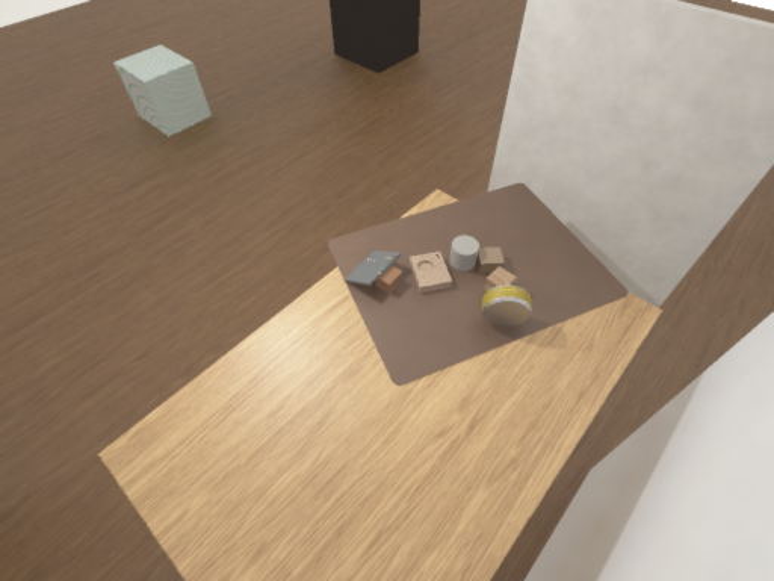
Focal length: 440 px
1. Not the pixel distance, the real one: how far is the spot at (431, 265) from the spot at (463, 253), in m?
~0.070 metres
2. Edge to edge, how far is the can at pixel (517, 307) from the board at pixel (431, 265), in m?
~0.078 metres
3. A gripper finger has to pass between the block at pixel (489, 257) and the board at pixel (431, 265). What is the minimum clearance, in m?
~0.065 metres
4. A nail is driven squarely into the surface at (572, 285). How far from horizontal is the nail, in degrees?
~90°
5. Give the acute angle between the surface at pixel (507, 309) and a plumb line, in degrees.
~0°
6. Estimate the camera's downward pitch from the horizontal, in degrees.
~52°
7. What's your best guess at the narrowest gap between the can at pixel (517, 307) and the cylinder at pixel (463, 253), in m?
~0.100 metres
